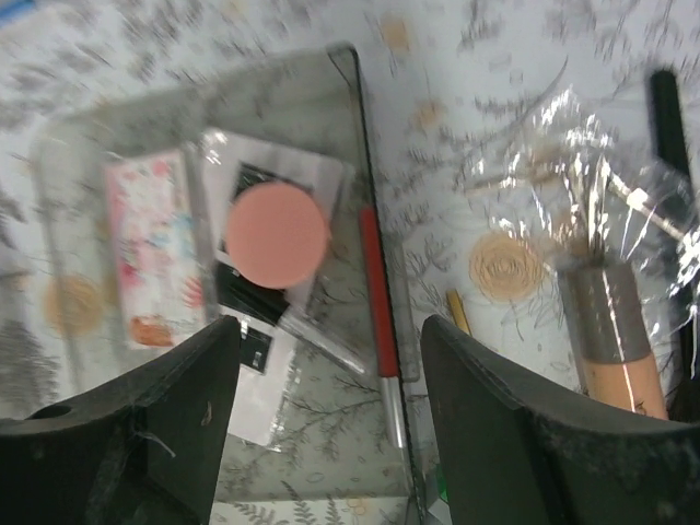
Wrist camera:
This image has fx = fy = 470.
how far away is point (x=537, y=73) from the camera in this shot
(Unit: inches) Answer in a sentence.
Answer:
It's roughly 9.7 inches from the lens.
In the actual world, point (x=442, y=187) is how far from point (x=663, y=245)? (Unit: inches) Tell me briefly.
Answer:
Looks like 4.4 inches.
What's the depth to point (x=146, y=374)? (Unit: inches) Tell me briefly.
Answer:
About 3.7 inches from the camera.
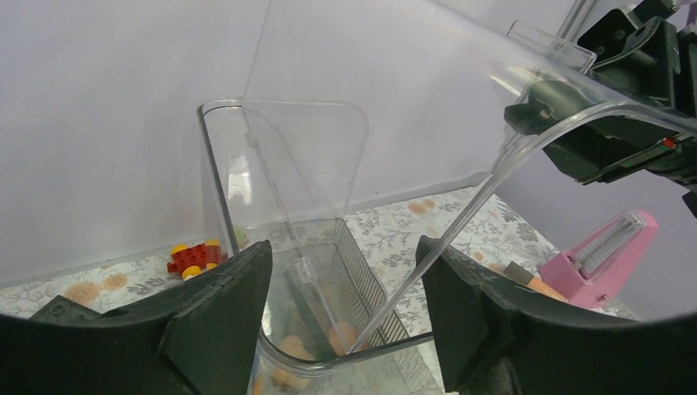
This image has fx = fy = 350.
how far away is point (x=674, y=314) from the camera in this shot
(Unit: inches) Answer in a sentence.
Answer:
It's roughly 27.0 inches from the lens.
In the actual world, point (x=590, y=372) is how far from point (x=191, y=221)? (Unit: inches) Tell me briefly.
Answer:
Looks like 23.1 inches.
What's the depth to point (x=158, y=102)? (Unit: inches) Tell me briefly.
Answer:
About 16.6 inches from the camera.
